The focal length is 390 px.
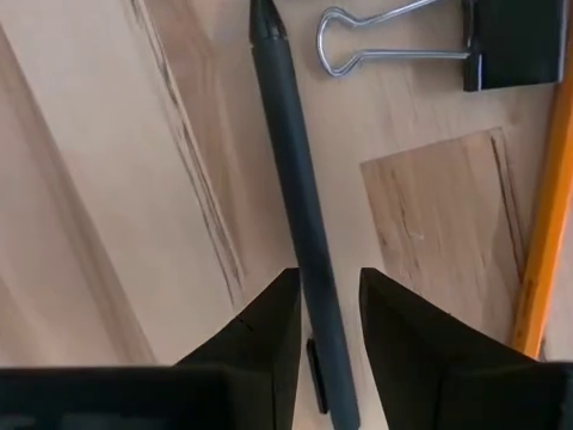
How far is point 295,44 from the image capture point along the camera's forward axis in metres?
0.10

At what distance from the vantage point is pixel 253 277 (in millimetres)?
122

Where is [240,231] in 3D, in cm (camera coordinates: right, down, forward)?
(-1.4, 0.5, 11.7)

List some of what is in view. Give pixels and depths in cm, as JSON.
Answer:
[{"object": "black pen", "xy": [294, 167], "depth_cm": 10.3}, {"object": "orange pencil", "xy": [561, 179], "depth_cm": 9.7}, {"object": "binder clip", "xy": [507, 43], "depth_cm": 8.8}]

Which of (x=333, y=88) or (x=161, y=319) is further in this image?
(x=161, y=319)

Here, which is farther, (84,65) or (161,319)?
(161,319)

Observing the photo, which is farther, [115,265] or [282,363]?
[115,265]

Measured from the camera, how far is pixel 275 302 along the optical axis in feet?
0.27

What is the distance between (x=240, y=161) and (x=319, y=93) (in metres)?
0.03

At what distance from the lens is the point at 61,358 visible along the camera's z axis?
146 mm

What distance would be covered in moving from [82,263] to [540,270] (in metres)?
0.14

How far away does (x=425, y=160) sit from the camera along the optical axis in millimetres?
102

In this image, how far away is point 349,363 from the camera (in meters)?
0.12

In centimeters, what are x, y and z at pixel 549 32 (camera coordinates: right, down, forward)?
(6.0, -4.2, 8.6)

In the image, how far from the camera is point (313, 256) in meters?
0.11

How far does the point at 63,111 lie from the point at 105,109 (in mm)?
13

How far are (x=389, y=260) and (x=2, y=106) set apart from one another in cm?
12.4

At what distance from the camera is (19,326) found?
0.14 meters
